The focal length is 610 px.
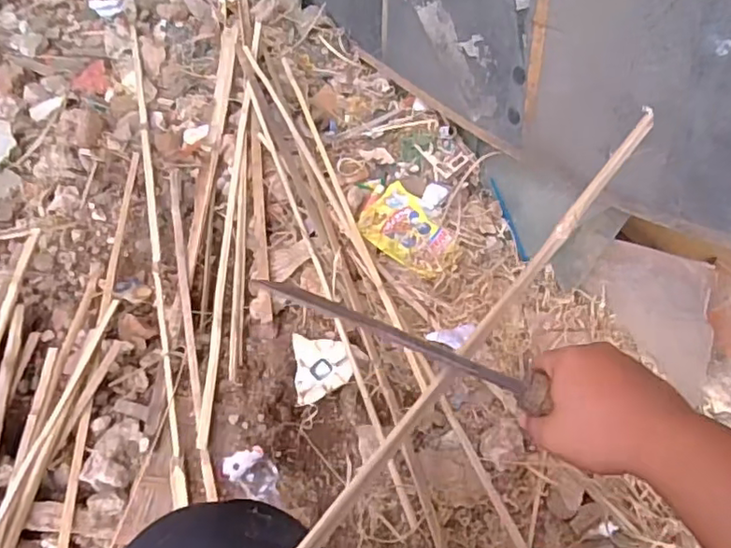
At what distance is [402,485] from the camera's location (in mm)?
768

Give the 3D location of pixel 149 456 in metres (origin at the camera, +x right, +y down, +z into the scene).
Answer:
(-0.281, 0.239, 0.811)

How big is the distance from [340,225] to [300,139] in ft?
0.701

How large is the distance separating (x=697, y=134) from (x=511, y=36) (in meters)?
0.295

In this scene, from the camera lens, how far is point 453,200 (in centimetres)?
101.7

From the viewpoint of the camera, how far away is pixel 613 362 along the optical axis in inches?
15.77

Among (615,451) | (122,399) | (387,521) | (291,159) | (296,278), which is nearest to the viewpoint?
(615,451)

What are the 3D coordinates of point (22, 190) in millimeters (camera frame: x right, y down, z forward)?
(-603, -147, 1118)

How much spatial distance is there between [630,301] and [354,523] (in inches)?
19.25

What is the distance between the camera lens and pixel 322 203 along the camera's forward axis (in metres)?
1.008

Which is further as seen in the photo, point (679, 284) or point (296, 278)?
point (296, 278)

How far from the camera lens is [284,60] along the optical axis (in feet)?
4.181

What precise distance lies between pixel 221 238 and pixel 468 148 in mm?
453

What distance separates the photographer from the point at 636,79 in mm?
689

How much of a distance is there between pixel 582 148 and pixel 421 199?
0.298m

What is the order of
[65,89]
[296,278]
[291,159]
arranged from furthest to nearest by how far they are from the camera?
[65,89] → [291,159] → [296,278]

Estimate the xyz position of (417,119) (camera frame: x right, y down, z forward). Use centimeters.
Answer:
(9.6, -28.3, 111.1)

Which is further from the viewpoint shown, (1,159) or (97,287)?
(1,159)

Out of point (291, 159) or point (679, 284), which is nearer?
point (679, 284)

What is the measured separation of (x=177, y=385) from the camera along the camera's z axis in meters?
0.869

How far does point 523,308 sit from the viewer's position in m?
0.897

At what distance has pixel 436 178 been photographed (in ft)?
3.412
